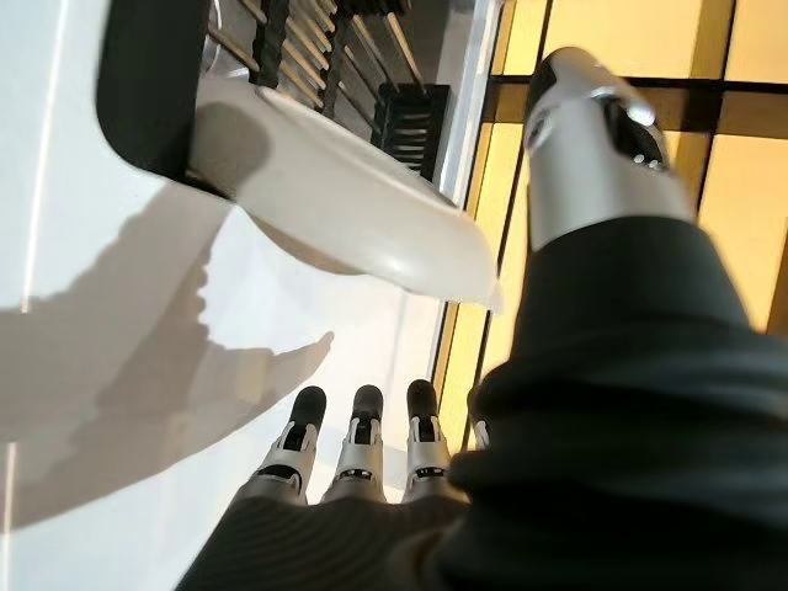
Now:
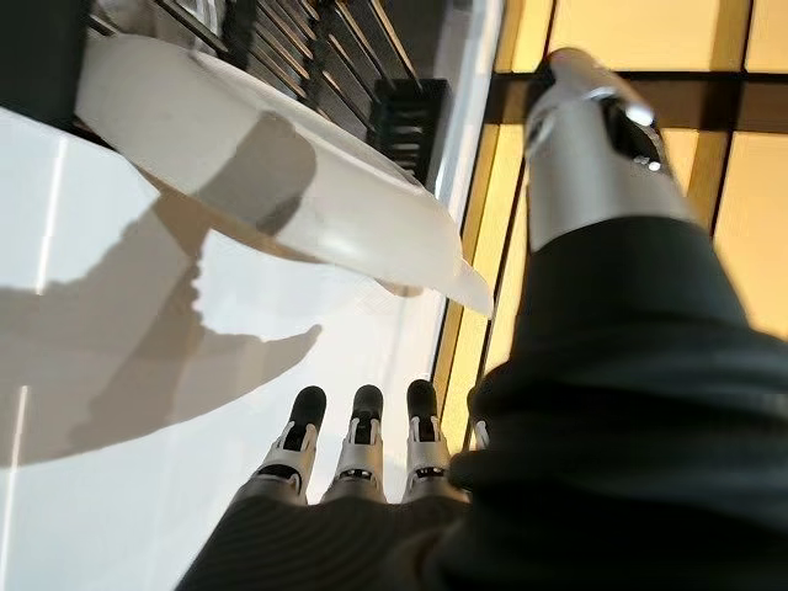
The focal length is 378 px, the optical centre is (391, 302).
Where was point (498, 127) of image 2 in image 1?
[492, 125]
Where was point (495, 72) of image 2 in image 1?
[491, 73]
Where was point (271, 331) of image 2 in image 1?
[310, 336]
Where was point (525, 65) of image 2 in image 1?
[518, 68]
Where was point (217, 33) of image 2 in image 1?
[249, 52]
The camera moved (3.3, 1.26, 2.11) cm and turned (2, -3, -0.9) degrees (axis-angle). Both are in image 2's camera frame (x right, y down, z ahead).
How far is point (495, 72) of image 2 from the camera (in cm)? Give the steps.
Match in image 1: (491, 73)
Lens distortion: small
Without the rotation = (491, 73) rotated by (-2, 3, 0.9) degrees = (514, 89)
Disparity in x = 514 - 495 = 19 px
Pixels from centre = 514 - 391 = 123 px
Depth = (focal length * move right - pixels from centre * move ahead) / disparity = (378 * 3.3 - 123 * 2.11) / 19 = (1247.4 - 259.53) / 19 = 987.87 / 19 = 52.0 cm
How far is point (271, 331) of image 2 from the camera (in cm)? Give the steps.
Match in image 1: (310, 336)
Lens distortion: small
Without the rotation = (310, 336) rotated by (-2, 3, 0.9) degrees = (330, 348)
Disparity in x = 330 - 271 = 59 px
Pixels from centre = 330 - 391 = -61 px
Depth = (focal length * move right - pixels from centre * move ahead) / disparity = (378 * 3.3 - (-61) * 2.11) / 59 = (1247.4 - (-128.71)) / 59 = 1376.11 / 59 = 23.3 cm
